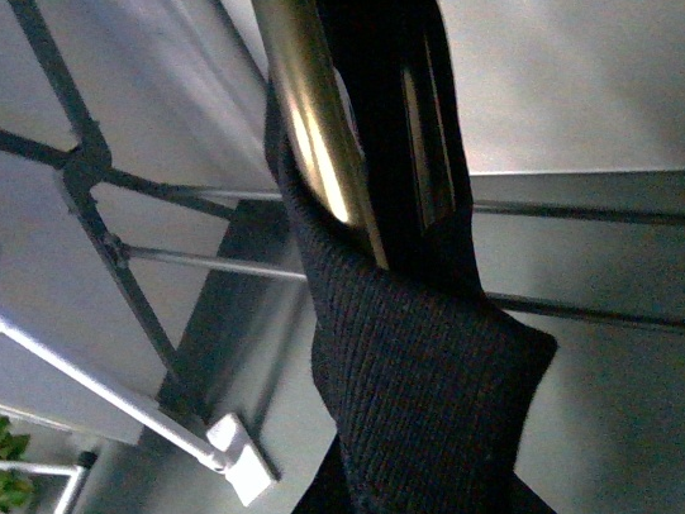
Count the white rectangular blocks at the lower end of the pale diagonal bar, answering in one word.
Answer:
One
Camera distance of pixel (348, 388)? Measure in centimetres. A rough figure will do.
Answer:
About 7 centimeters
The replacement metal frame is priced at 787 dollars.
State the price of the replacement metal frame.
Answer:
787 dollars
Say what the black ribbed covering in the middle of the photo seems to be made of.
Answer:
It seems to be made of ribbed, knitted fabric.
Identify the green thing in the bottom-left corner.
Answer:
It looks like the leaves of a plant.
